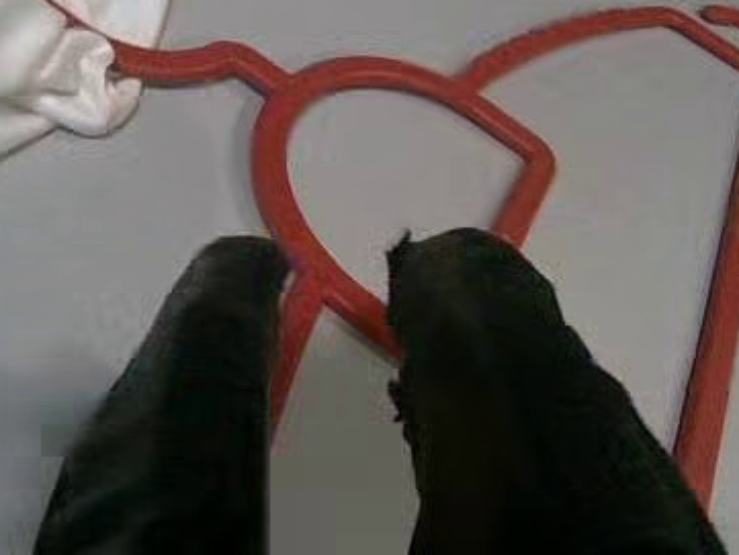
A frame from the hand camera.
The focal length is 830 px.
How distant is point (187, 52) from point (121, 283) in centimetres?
about 6.5 cm
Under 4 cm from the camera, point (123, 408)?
no
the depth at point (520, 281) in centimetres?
about 8.7 cm
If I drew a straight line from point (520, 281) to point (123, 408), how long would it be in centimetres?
about 4.2 cm
